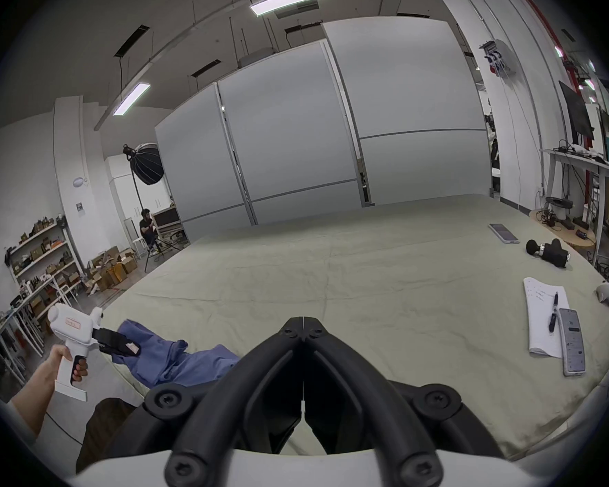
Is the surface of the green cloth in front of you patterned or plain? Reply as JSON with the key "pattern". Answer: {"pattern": "plain"}
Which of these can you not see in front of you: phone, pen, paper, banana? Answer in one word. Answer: Banana
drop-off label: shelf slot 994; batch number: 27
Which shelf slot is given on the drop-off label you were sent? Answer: The drop-off label gives shelf slot 994.
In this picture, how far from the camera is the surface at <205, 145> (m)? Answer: The depth of the surface at <205, 145> is 1.54 meters.
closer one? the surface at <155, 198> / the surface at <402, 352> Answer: Of the surface at <155, 198> and the surface at <402, 352>, nearest the camera position is the surface at <402, 352>.
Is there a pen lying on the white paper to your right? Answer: Yes, a dark pen is lying on the white paper.
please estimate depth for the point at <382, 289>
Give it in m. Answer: From where the picture was taken, the point at <382, 289> is about 0.45 meters away.
